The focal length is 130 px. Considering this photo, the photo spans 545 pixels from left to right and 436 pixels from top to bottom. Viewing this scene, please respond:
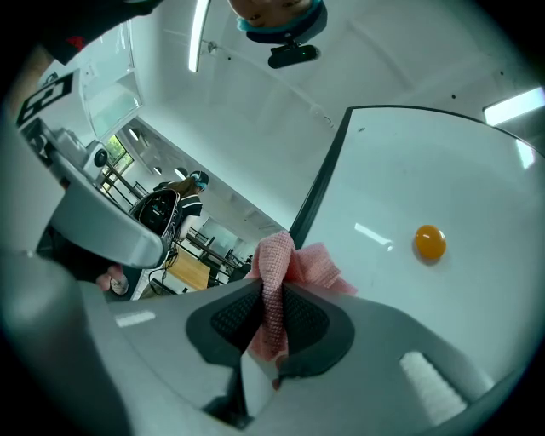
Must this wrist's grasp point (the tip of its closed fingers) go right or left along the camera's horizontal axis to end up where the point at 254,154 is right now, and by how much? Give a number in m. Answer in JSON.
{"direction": "left", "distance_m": 0.434}

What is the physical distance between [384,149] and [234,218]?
24.689ft

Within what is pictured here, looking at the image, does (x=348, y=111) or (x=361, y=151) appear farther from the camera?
(x=348, y=111)

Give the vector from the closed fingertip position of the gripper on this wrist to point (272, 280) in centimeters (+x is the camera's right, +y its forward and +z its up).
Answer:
(0.6, -0.7, -0.1)

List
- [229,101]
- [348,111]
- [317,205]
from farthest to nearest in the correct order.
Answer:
[229,101] → [348,111] → [317,205]

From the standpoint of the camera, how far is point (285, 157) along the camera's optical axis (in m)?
2.991

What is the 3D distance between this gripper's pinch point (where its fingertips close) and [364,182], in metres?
0.164

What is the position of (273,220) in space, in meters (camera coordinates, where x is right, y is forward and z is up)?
(0.008, 2.661, -0.113)

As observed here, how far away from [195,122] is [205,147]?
0.806m

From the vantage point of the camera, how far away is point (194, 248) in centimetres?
665.4

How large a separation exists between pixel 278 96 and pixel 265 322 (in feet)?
9.494

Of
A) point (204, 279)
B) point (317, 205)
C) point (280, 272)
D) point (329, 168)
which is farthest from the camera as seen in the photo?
point (204, 279)

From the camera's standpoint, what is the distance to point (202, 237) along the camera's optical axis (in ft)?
23.503

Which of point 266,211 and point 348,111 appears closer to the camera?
point 348,111

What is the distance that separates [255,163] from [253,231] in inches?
210.01

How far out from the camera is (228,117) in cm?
258.1

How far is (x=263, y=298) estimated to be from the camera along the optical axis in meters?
0.097

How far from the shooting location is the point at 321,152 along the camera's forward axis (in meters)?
2.432

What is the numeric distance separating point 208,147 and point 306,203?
2929mm

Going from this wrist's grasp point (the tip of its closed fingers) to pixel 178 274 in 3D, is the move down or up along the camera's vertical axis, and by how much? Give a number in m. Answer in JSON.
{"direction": "down", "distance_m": 0.459}

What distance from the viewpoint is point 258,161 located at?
9.157 feet

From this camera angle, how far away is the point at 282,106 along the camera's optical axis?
2.001m

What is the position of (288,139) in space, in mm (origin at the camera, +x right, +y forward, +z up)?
(326, 2571, 1681)

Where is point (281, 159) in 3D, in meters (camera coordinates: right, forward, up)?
(0.197, 2.997, 1.374)

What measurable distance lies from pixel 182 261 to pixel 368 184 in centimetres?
169.2

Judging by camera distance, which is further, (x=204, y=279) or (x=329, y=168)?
(x=204, y=279)

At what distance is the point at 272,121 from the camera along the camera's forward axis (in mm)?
2368
